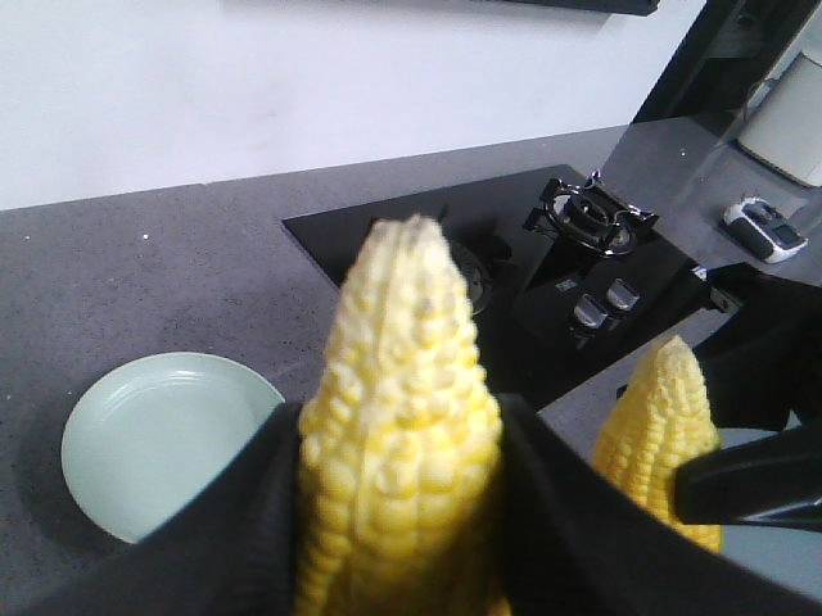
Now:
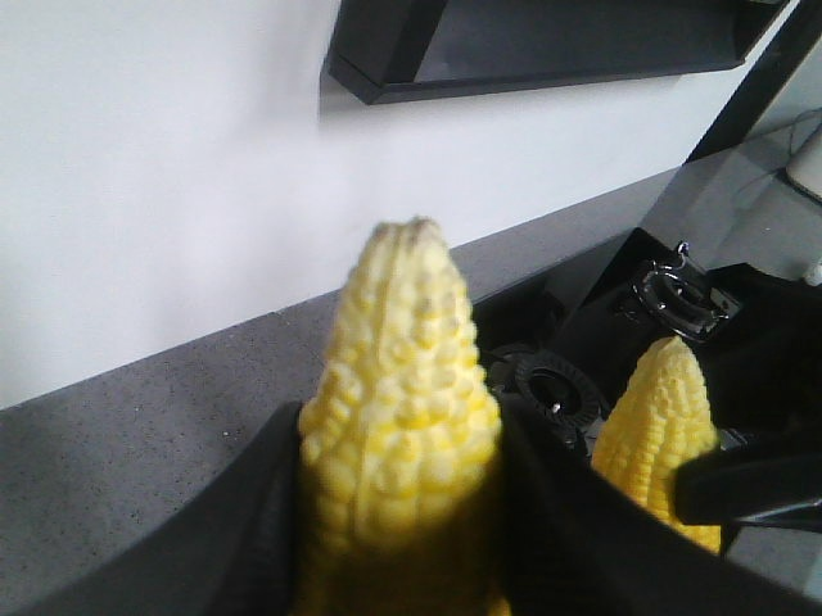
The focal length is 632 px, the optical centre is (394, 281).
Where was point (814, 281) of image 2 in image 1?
[730, 218]
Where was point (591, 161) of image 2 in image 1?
[519, 98]
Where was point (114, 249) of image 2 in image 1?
[45, 82]
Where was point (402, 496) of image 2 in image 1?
moved
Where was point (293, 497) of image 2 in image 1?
on the gripper
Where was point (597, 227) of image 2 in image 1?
[526, 160]
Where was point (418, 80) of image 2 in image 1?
out of view
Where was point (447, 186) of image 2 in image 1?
[362, 92]
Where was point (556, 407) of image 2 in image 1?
hidden
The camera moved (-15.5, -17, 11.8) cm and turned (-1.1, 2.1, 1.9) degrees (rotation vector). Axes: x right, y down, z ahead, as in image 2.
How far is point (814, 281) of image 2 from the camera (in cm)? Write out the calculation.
Match in image 1: (730, 218)
Lens distortion: small
With the camera's turn undone = (730, 218) rotated by (1.1, -2.1, -1.9) degrees = (699, 196)
Shift in x = 699 - 814 = -115 px
Pixels from centre = 699 - 394 = 305 px
Depth = (focal length × move right - pixels from centre × move ahead) / shift = (632 × (-15.5) - 305 × 11.8) / (-115) = (-9796 - 3599) / (-115) = -13395 / (-115) = 116.5 cm
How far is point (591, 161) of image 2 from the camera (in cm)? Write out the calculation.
Match in image 1: (519, 98)
Lens distortion: small
With the camera's turn undone = (519, 98) rotated by (1.1, -2.1, -1.9) degrees = (489, 82)
Shift in x = 489 - 591 = -102 px
Pixels from centre = 489 - 394 = 95 px
Depth = (focal length × move right - pixels from centre × move ahead) / shift = (632 × (-15.5) - 95 × 11.8) / (-102) = (-9796 - 1121) / (-102) = -10917 / (-102) = 107.0 cm
